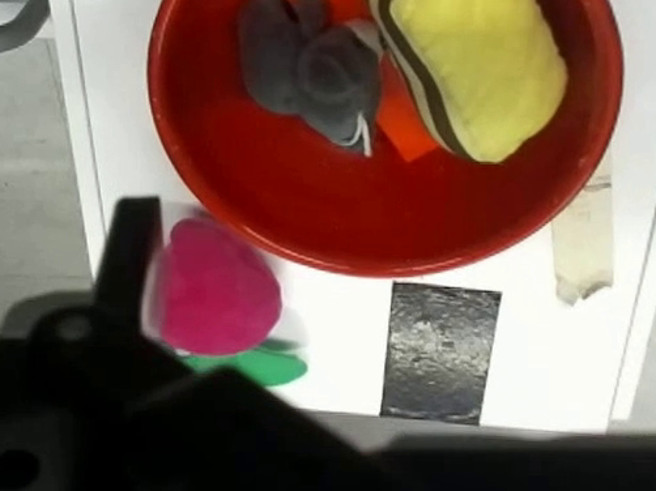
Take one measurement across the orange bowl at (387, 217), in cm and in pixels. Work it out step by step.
True size ~ 15.7 cm
Opposite edges: (148, 73), (621, 73)
Size in pixels = 621 - 148 = 473 px
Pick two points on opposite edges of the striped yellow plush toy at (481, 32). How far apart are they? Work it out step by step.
True size ~ 4.9 cm
Opposite edges: (397, 68), (540, 8)
Size in pixels = sqrt((540 - 397)**2 + (68 - 8)**2) = 155 px
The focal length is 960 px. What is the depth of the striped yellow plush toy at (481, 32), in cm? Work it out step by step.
Depth = focal length * true size / size in pixels = 960 * 4.9 / 155 = 30.3 cm
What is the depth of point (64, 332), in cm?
11.4
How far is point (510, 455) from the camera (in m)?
0.10
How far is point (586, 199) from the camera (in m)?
0.39
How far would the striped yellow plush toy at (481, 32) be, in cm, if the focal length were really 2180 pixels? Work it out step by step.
Depth = focal length * true size / size in pixels = 2180 * 4.9 / 155 = 68.9 cm
